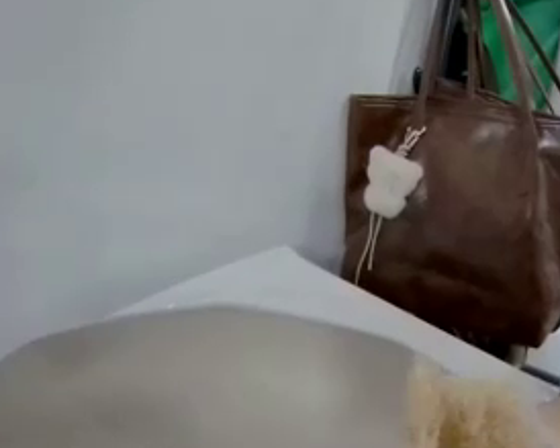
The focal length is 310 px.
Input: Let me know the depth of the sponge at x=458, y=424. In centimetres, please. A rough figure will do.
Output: 8 cm
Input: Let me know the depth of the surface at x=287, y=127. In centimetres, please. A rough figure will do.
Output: 37 cm
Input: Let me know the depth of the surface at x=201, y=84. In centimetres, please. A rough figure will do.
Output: 30 cm
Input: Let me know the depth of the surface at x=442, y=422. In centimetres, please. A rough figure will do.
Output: 9 cm
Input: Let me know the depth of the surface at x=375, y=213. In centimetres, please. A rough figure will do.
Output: 38 cm
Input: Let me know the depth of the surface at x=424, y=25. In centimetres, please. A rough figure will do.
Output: 38 cm
